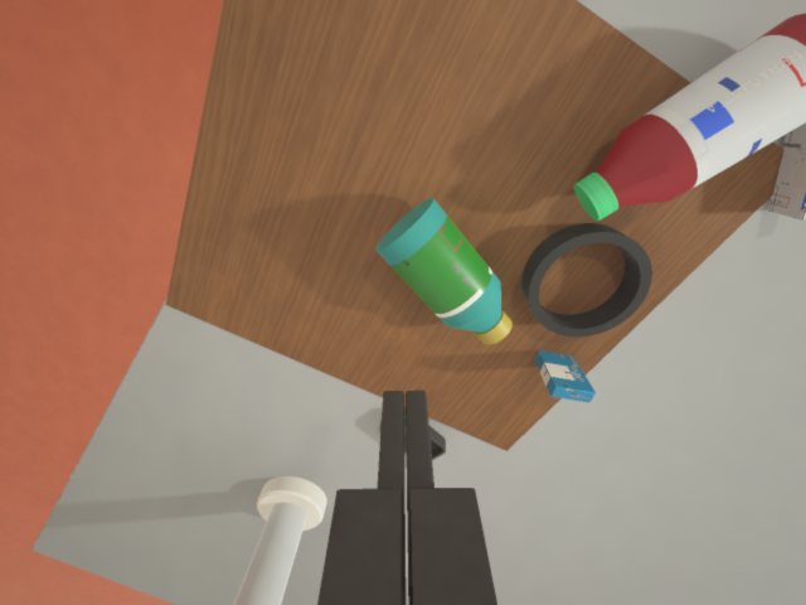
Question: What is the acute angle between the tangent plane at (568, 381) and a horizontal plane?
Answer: 90°

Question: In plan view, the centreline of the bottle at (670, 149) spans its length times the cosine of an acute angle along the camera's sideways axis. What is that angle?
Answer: 38°

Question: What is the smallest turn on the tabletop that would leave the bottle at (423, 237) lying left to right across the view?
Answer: 49°

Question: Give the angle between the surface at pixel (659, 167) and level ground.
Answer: 32°

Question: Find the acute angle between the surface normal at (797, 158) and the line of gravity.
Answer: 90°

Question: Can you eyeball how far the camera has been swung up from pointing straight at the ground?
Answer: 29°

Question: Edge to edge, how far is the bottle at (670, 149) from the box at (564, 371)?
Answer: 5 inches

